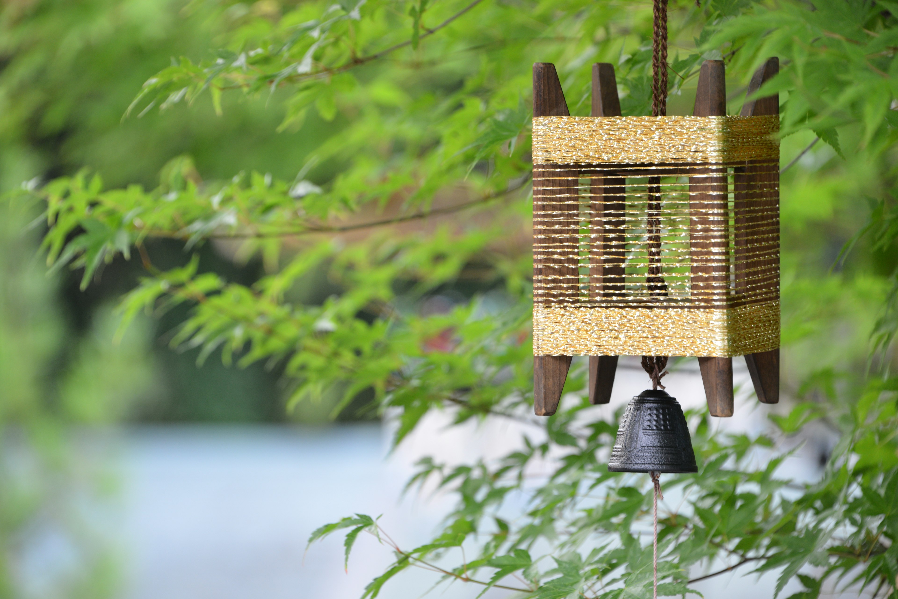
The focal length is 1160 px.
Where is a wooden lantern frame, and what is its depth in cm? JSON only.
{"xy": [614, 232], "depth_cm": 51.4}
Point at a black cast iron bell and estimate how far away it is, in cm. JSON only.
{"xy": [653, 436], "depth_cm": 52.1}
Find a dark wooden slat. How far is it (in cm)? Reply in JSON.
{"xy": [711, 235], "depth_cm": 50.2}
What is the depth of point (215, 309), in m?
0.77
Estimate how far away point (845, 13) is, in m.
0.46
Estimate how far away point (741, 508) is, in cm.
60.2
